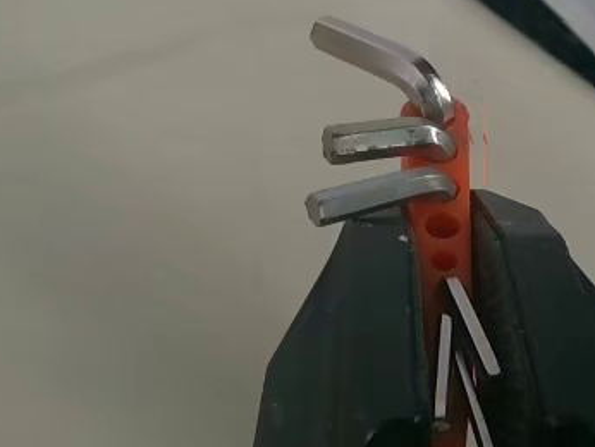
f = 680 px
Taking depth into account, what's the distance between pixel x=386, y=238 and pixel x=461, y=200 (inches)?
0.5 inches.

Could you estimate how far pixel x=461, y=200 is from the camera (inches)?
3.3 inches.

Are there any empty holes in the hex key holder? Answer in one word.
Yes

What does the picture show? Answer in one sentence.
A dark gripper holds a strip-shaped holder with several metal hex keys in it, above a plain pale surface.

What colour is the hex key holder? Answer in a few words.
Orange-red

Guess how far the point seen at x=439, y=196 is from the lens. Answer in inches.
3.3 inches.

